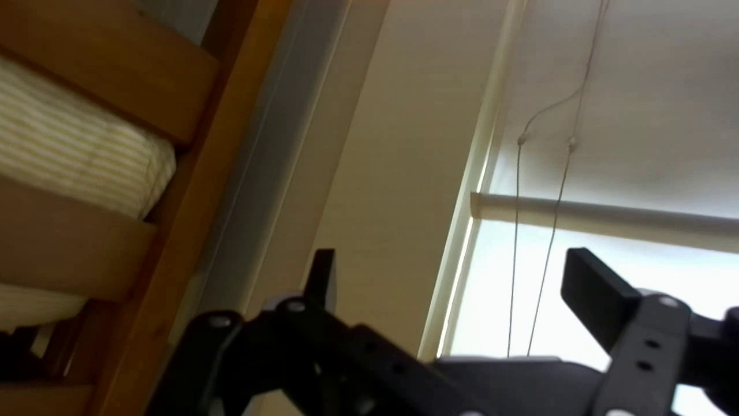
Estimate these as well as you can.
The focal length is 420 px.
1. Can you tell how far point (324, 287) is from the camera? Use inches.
approximately 5.0 in
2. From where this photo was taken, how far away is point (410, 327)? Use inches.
approximately 14.5 in
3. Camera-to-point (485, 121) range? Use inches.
approximately 15.7 in
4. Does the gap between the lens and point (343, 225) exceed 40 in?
no
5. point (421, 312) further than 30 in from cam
no
